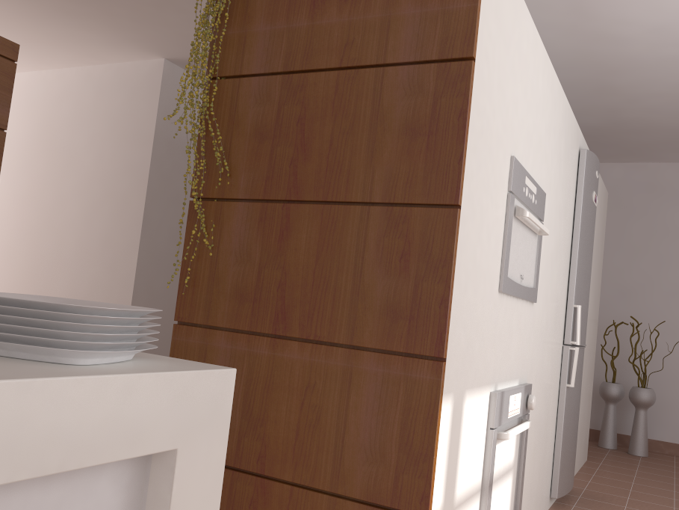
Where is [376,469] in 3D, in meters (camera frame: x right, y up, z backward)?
(0.10, -0.57, -1.75)

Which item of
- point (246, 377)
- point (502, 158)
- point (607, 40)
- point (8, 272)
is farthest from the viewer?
point (8, 272)

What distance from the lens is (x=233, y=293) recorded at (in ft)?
6.63

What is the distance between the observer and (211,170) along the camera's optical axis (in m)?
2.12

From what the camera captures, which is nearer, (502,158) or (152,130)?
(502,158)

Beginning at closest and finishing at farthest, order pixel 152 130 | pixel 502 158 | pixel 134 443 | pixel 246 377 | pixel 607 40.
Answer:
pixel 134 443 < pixel 246 377 < pixel 502 158 < pixel 607 40 < pixel 152 130

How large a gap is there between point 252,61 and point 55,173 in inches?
135

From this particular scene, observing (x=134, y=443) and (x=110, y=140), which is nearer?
(x=134, y=443)

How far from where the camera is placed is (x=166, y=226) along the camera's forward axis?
4.74 meters

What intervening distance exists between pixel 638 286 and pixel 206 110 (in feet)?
16.0

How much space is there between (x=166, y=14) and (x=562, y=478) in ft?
11.1

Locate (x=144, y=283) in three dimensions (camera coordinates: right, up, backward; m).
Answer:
(-1.35, -0.19, -4.58)

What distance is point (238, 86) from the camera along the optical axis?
2110mm

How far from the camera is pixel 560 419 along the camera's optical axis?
344cm

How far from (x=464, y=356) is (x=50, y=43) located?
13.1 feet

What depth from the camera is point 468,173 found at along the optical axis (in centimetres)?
179

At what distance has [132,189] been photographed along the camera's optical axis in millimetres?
4606

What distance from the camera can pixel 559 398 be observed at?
136 inches

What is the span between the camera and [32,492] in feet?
2.29

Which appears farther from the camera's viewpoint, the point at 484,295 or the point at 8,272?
the point at 8,272

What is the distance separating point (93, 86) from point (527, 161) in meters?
3.64

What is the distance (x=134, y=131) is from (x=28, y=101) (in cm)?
121

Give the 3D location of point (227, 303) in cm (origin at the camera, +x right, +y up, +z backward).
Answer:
(-34, -15, -203)
